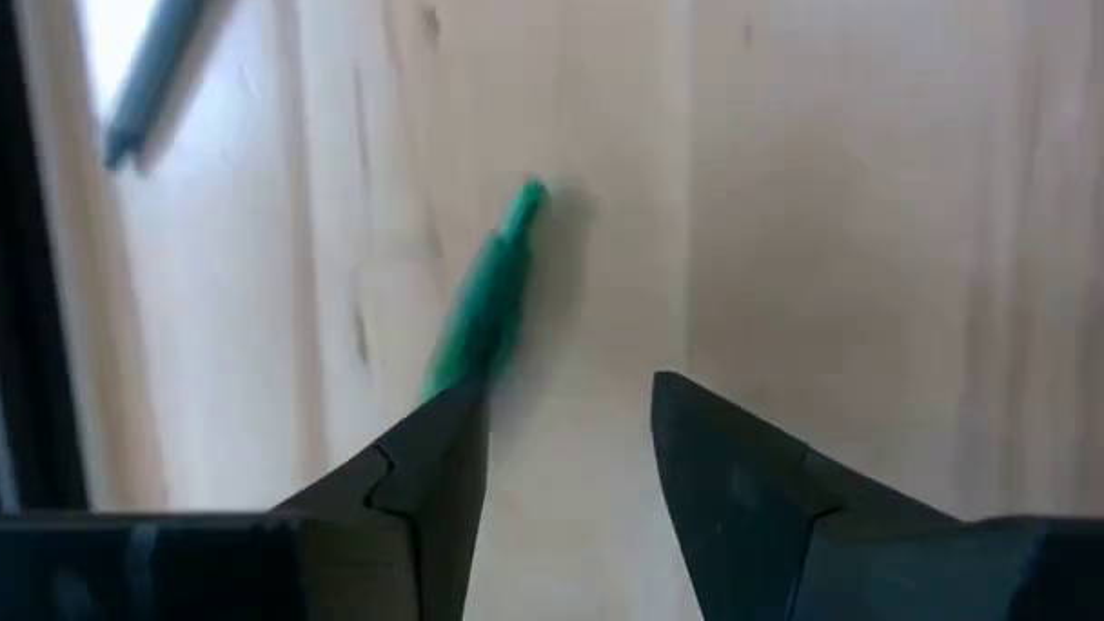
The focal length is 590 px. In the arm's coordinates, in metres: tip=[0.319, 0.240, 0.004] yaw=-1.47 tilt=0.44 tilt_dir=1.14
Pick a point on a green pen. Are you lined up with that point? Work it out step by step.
Green pen: at (480, 329)
Going straight down, the gripper lands at: (602, 381)
Gap right in the image ≈ -0.026 m
Gap up in the image ≈ 0.011 m
Image right, in the arm's axes = (cos(yaw), sin(yaw)) = (cos(-1.47), sin(-1.47)) = (0.101, -0.995)
Image up, in the arm's axes = (-sin(yaw), cos(yaw)) = (0.995, 0.101)
Move = gap right × image right + gap up × image up = -0.026 × (0.101, -0.995) + 0.011 × (0.995, 0.101) = (0.008, 0.027) m
New position = tip + move = (0.319, 0.240) + (0.008, 0.027) = (0.327, 0.267) m
Distance to move = √(0.008² + 0.027²) = 0.028 m
Lined up (within 0.02 m)? 0.028 ≥ 0.02, so no
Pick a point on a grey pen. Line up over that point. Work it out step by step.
Grey pen: at (126, 124)
Going straight down, the gripper lands at: (602, 381)
Gap right in the image ≈ -0.129 m
Gap up in the image ≈ 0.060 m
Image right, in the arm's axes = (cos(yaw), sin(yaw)) = (cos(-1.47), sin(-1.47)) = (0.101, -0.995)
Image up, in the arm's axes = (-sin(yaw), cos(yaw)) = (0.995, 0.101)
Move = gap right × image right + gap up × image up = -0.129 × (0.101, -0.995) + 0.060 × (0.995, 0.101) = (0.047, 0.134) m
New position = tip + move = (0.319, 0.240) + (0.047, 0.134) = (0.366, 0.374) m
Distance to move = √(0.047² + 0.134²) = 0.142 m
Lined up to begin with (within 0.02 m)? 0.142 ≥ 0.02, so no
